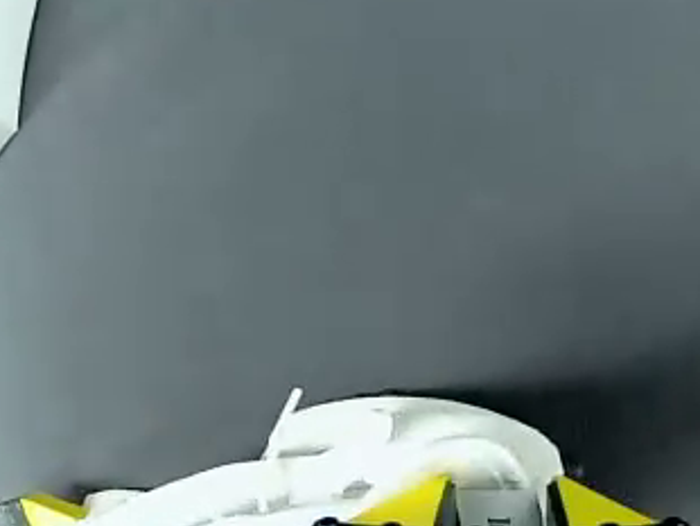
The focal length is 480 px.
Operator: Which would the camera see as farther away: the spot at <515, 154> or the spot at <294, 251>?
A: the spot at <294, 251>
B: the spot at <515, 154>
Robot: A
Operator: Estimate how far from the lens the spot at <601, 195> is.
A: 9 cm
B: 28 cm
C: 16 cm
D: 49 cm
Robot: C
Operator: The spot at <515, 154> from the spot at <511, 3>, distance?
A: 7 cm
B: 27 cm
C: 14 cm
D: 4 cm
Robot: A
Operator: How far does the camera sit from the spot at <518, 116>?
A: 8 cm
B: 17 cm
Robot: B
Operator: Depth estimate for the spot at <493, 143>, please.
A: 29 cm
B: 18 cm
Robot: B
